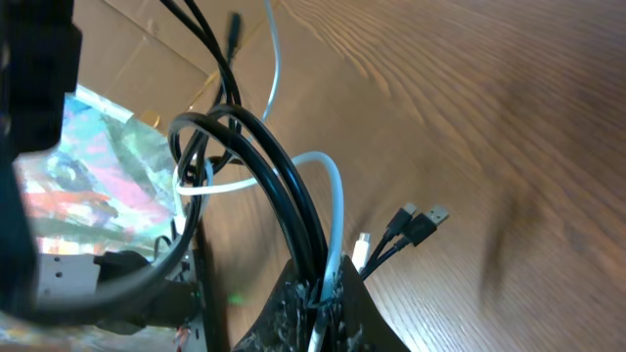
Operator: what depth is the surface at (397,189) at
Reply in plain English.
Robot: Maybe 0.356 m.
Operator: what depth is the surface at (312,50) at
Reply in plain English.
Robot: Maybe 0.584 m.
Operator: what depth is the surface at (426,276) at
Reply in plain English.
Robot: Maybe 0.297 m.
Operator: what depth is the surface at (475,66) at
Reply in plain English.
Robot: Maybe 0.355 m.
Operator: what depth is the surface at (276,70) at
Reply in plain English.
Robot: Maybe 0.615 m.
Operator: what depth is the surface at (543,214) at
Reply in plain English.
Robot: Maybe 0.259 m.
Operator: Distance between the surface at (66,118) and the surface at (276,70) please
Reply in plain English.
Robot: The distance is about 0.581 m.
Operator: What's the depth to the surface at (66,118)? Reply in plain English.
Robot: Roughly 0.793 m.
